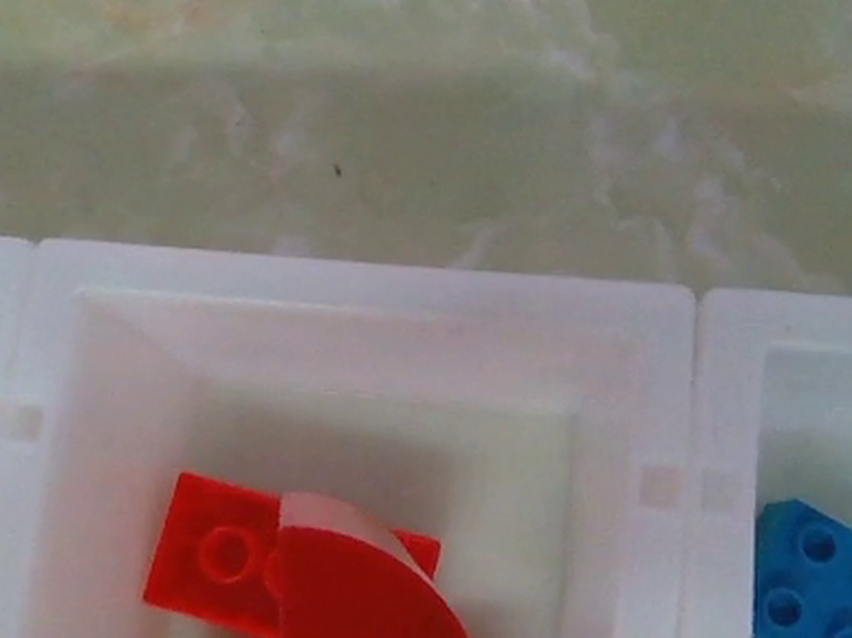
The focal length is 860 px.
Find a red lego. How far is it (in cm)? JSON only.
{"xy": [212, 570], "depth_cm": 19.9}
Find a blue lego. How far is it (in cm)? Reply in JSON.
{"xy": [844, 606], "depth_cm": 18.6}
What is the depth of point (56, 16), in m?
0.262
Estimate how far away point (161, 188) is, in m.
0.247
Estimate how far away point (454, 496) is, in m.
0.220
